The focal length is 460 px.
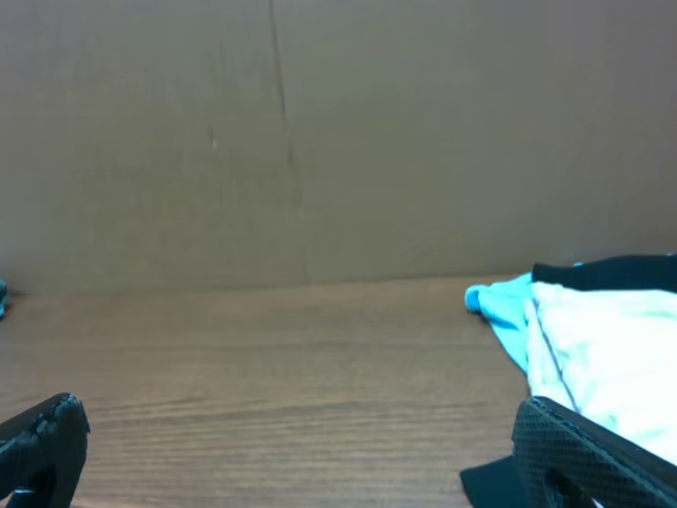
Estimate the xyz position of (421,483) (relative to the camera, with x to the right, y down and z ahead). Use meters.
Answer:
(0.057, 0.161, 0.327)

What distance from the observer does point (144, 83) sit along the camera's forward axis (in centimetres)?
55.7

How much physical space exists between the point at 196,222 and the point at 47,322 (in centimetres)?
26.5

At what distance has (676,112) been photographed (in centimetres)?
53.1

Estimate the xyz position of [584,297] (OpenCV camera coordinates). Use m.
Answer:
(0.245, 0.043, 0.480)

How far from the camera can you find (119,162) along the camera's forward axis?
0.608 metres

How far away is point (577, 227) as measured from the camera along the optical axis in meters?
0.595

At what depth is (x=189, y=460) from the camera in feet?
1.190

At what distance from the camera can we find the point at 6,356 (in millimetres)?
548

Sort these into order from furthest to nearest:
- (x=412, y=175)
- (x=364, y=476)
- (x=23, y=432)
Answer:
(x=412, y=175) > (x=364, y=476) > (x=23, y=432)

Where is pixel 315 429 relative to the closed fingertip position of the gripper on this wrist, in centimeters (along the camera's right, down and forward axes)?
(-1.2, 11.4, 29.1)

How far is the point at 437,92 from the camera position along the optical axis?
0.538 meters

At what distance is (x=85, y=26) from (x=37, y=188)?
25.1 cm

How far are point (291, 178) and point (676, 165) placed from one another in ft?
1.477

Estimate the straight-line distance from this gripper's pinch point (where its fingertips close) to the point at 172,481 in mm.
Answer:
311

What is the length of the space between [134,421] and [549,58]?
569mm

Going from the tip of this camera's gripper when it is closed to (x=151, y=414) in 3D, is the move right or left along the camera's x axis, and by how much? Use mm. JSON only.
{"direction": "left", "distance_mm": 170}

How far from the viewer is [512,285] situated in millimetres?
570

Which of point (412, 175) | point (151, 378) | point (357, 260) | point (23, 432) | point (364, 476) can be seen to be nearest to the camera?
point (23, 432)

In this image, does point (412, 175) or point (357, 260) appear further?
point (357, 260)

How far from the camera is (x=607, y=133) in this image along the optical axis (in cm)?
54.5

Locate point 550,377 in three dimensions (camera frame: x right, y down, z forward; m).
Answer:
(0.180, 0.106, 0.407)

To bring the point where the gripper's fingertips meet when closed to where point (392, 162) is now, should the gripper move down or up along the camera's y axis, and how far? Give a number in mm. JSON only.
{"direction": "up", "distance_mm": 148}

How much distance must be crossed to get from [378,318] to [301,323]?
94 millimetres

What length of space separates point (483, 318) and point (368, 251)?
0.176 m

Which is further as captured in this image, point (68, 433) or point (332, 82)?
point (332, 82)

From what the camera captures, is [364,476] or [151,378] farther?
[151,378]
